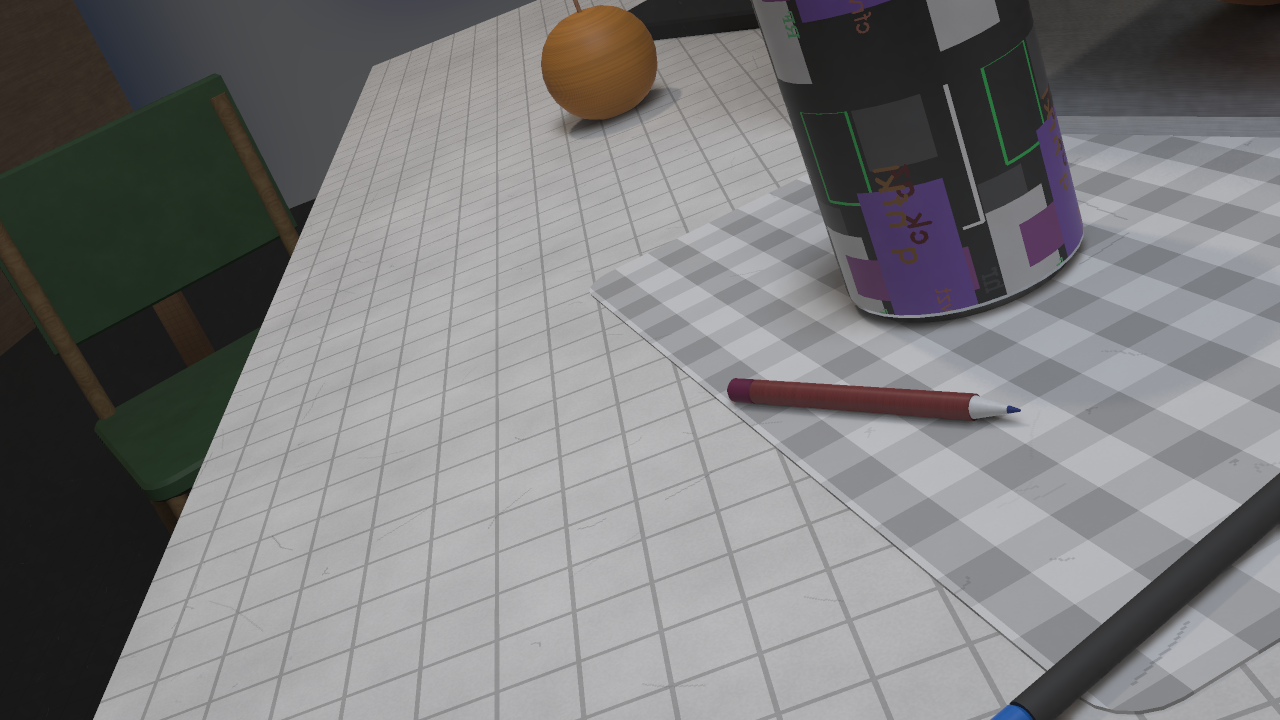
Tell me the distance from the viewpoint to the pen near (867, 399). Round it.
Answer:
about 36 centimeters
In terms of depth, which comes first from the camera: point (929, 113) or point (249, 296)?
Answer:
point (929, 113)
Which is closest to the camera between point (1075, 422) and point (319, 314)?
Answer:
point (1075, 422)
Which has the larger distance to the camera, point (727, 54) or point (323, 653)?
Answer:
point (727, 54)
